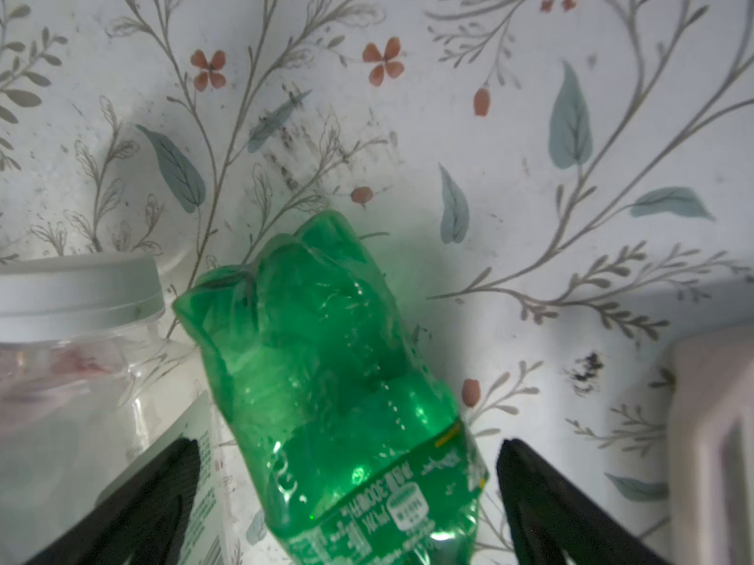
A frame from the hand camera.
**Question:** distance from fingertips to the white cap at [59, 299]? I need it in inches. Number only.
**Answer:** 3.5

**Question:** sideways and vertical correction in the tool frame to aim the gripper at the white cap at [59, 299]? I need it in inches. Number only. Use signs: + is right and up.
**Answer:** (-3.0, 1.8)

